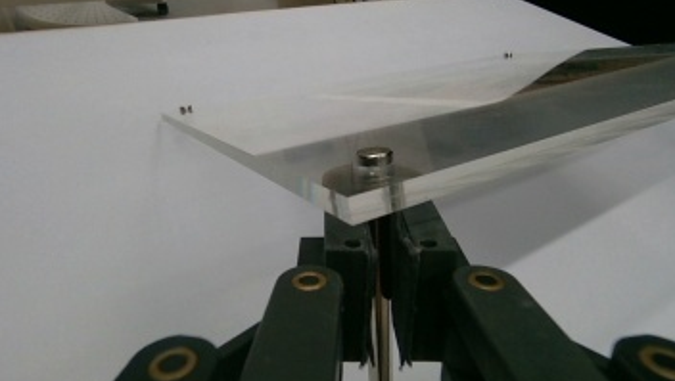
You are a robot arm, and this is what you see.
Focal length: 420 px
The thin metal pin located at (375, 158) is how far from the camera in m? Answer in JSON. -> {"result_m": 0.10}
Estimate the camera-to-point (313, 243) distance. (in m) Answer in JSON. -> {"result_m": 0.09}
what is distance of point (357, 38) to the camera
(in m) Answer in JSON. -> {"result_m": 0.42}
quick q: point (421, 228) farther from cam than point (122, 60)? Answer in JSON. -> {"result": false}
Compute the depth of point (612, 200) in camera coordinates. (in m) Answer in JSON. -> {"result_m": 0.26}
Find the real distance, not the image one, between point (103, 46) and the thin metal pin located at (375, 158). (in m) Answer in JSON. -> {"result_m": 0.34}
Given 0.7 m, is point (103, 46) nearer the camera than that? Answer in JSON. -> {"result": true}
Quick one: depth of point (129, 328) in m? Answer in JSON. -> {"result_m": 0.16}
